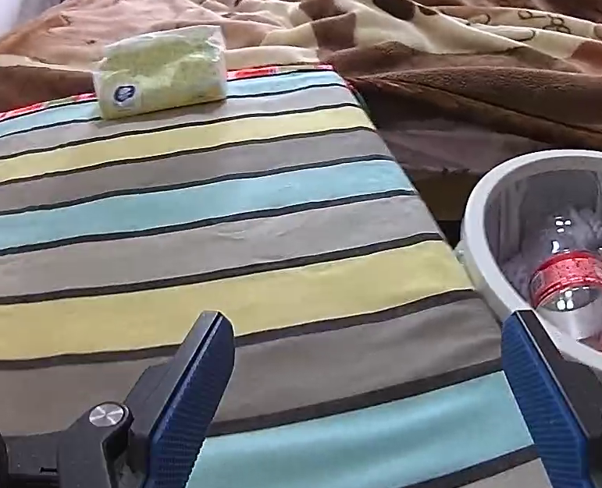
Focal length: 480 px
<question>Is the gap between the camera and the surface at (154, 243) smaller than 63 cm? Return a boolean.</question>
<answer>True</answer>
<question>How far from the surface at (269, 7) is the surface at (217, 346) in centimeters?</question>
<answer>It comes to 97.3 cm.</answer>
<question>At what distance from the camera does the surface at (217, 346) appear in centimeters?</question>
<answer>Around 11.1 cm.</answer>
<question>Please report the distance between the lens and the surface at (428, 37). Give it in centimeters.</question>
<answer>Its depth is about 73.7 cm.</answer>
